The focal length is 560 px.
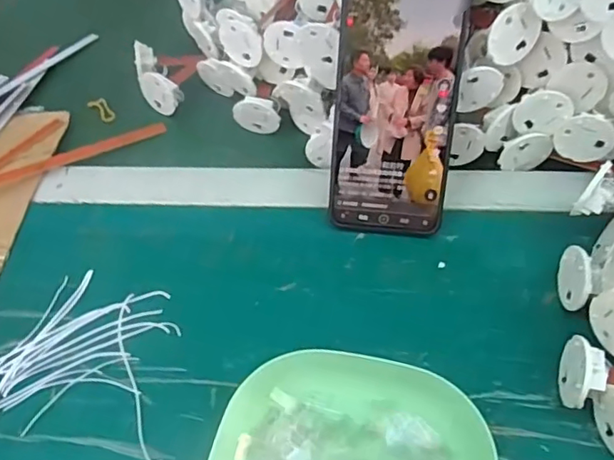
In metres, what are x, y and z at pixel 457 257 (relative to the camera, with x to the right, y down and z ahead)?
(0.101, 0.019, 0.382)

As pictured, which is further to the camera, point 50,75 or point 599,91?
point 50,75

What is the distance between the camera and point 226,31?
436 millimetres

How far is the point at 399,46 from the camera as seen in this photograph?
35.8 cm

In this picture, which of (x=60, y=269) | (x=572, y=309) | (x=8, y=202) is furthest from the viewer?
(x=8, y=202)

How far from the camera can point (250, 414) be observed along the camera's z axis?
314mm

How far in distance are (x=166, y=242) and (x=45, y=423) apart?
140 millimetres

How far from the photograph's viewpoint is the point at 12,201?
0.431 meters

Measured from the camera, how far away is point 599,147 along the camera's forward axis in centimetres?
39.4

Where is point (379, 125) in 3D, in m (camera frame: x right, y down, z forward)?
(0.047, -0.068, 0.374)

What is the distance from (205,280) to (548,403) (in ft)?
0.741

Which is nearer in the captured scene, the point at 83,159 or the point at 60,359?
the point at 60,359

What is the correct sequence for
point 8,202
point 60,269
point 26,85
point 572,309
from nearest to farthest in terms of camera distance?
point 572,309
point 60,269
point 8,202
point 26,85

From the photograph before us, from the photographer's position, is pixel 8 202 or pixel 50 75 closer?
pixel 8 202

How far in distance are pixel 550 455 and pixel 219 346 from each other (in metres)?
0.201

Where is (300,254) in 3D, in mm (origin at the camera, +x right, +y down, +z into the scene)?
(-5, 18, 389)

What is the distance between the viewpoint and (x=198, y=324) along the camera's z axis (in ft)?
1.190

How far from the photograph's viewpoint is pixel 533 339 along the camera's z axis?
0.346m

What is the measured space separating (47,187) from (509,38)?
351mm

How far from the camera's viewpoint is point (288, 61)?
0.439 metres

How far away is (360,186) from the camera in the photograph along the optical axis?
38.8 cm

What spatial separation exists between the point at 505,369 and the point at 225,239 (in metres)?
0.203

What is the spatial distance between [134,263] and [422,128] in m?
0.216
